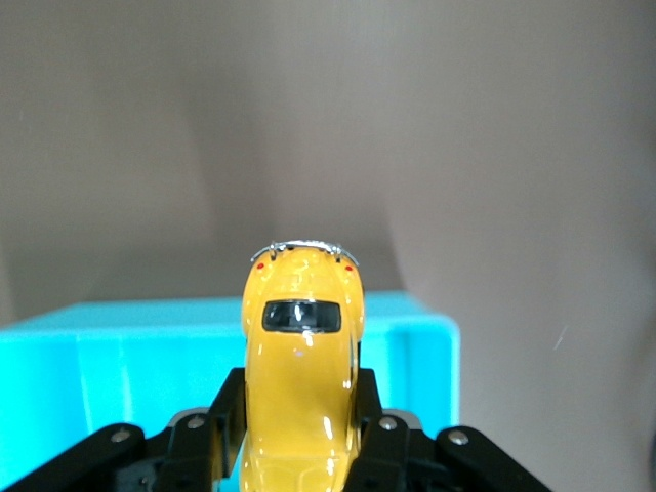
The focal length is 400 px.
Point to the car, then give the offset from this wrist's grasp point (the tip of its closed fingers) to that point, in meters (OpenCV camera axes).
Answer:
(299,359), offset (0.000, -0.021, -0.026)

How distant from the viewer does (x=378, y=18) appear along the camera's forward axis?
0.318 meters

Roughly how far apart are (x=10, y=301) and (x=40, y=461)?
0.138m

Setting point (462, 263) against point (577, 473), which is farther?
point (577, 473)

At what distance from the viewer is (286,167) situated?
1.096ft

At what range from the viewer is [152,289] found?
1.139 feet

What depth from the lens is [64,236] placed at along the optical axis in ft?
1.111

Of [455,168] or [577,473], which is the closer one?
[455,168]

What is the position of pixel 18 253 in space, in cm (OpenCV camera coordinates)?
(-27.0, 0.5, 34.0)

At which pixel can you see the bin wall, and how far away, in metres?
(410, 354), 0.347 metres

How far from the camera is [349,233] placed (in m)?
0.343

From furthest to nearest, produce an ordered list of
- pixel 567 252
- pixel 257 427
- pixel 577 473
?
pixel 577 473 → pixel 567 252 → pixel 257 427

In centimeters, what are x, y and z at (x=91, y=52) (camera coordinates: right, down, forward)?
(-19.3, -15.8, 31.7)

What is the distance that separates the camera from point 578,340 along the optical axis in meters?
0.363

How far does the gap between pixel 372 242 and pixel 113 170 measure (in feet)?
0.747

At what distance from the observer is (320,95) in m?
0.326

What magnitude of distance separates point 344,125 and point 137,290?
0.753 ft

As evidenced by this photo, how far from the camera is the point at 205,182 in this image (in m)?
0.335

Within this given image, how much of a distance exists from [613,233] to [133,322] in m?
0.393
